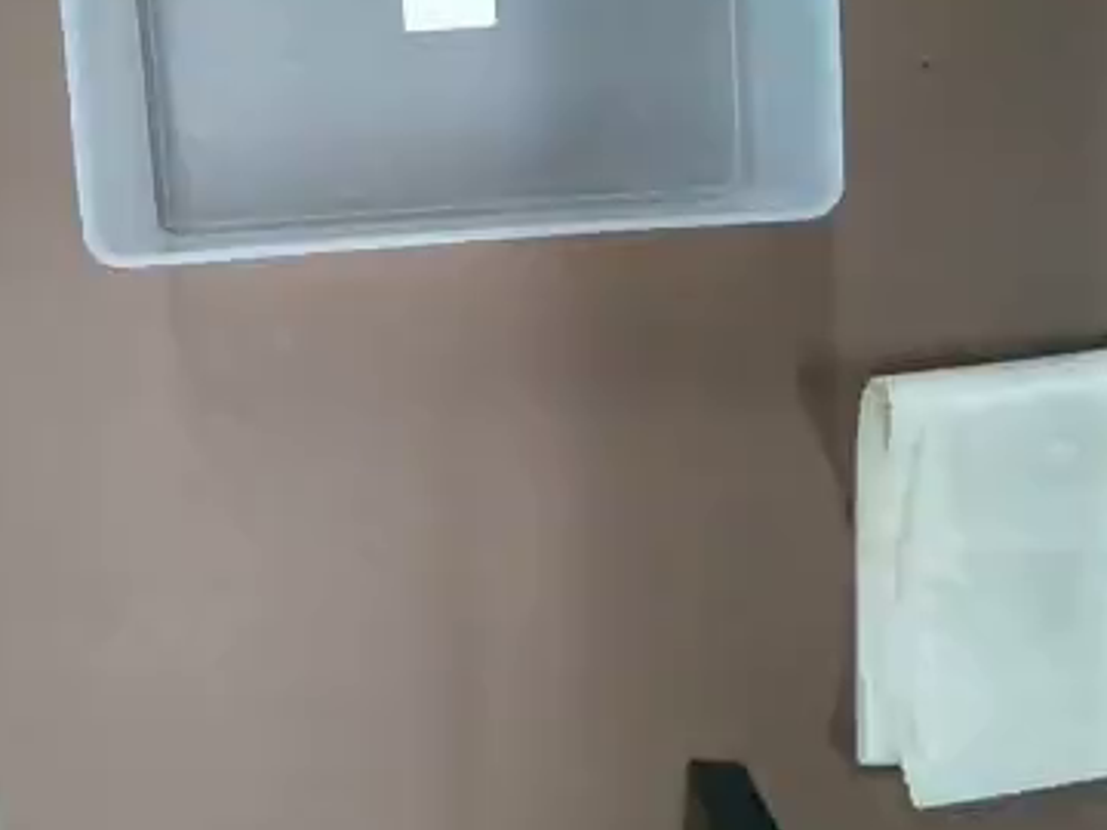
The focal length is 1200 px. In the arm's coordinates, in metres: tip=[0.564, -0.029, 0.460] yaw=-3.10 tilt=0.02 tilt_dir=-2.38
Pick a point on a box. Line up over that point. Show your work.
Box: pixel (81, 7)
Where the gripper would land: (390, 391)
Offset right in the picture ≈ -0.130 m
Offset up in the picture ≈ 0.177 m
Picture right, in the arm's axes = (cos(yaw), sin(yaw)) = (cos(-3.10), sin(-3.10)) = (-0.999, -0.042)
Picture up, in the arm's axes = (-sin(yaw), cos(yaw)) = (0.042, -0.999)
Move = offset right · picture right + offset up · picture up = -0.130 · (-0.999, -0.042) + 0.177 · (0.042, -0.999) = (0.137, -0.171) m
Target = tip + move = (0.564, -0.029) + (0.137, -0.171) = (0.701, -0.200) m
Length of the move = √(0.137² + (-0.171)²) = 0.219 m
Lined up to begin with (within 0.02 m)? 0.219 ≥ 0.02, so no
